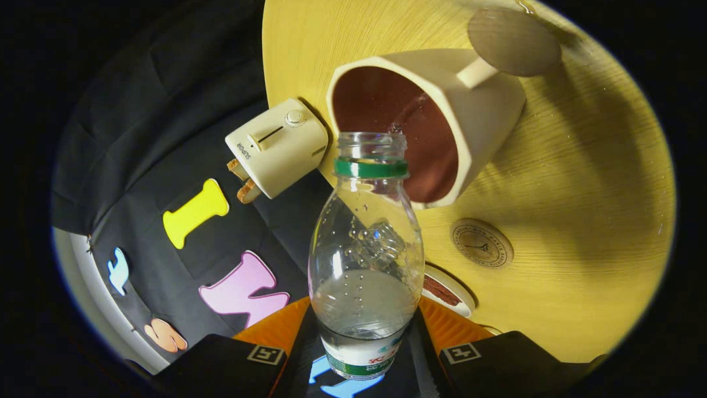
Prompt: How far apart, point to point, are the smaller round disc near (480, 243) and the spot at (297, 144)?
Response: I get 13.6 inches.

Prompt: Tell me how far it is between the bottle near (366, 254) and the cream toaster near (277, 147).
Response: It's about 12.8 inches.

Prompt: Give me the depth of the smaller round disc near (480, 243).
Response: Estimated at 9.6 inches.

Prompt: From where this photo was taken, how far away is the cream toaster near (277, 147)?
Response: About 13.8 inches from the camera.

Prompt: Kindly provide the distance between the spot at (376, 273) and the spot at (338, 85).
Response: Just about 4.2 inches.

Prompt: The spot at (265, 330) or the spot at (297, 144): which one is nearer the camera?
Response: That would be the spot at (265, 330).

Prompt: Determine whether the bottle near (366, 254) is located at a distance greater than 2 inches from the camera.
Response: yes

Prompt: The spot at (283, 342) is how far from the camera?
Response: 3.1 inches or so.

